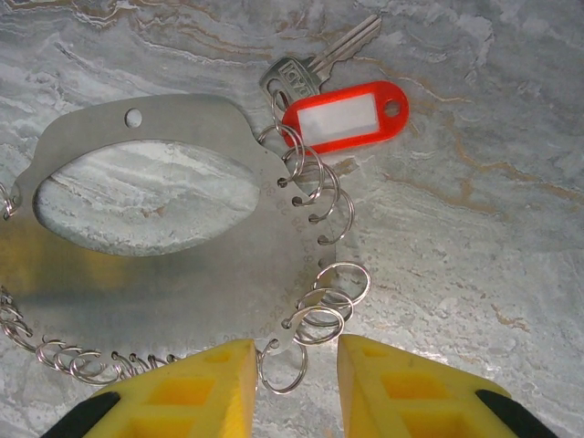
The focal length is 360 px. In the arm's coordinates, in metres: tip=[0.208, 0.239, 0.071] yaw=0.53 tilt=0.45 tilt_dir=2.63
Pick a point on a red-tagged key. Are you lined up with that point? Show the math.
Red-tagged key: at (368, 113)
Where the gripper would land: (328, 296)
Error right in the image ≈ 0.017 m
Error up in the image ≈ 0.072 m
Image right, in the arm's axes = (cos(yaw), sin(yaw)) = (cos(0.53), sin(0.53)) = (0.863, 0.506)
Image up, in the arm's axes = (-sin(yaw), cos(yaw)) = (-0.506, 0.863)
Move = error right × image right + error up × image up = 0.017 × (0.863, 0.506) + 0.072 × (-0.506, 0.863) = (-0.022, 0.071) m
Goal = tip + move = (0.208, 0.239) + (-0.022, 0.071) = (0.186, 0.310) m
Distance to move = √((-0.022)² + 0.071²) = 0.074 m
Lined up (within 0.02 m)? 0.074 ≥ 0.02, so no
